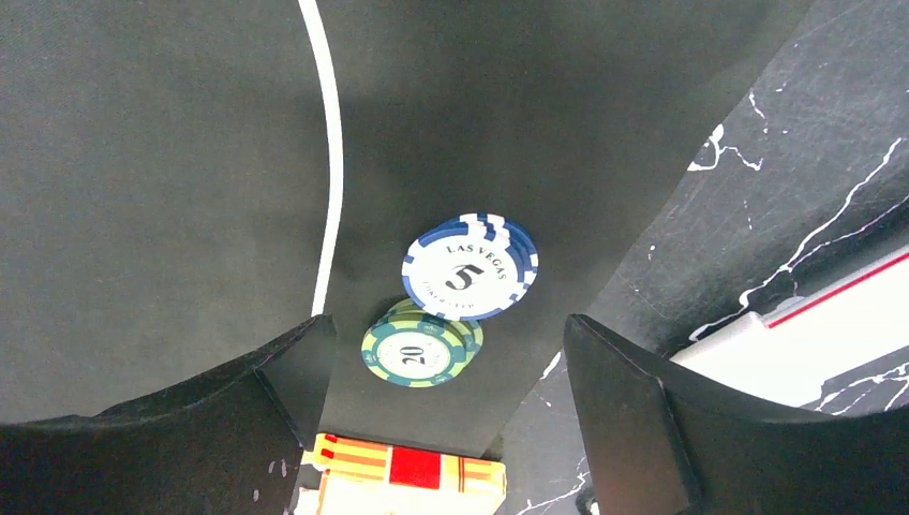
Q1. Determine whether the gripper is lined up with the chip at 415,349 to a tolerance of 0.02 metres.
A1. No

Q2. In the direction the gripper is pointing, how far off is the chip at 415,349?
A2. Roughly 0.7 centimetres

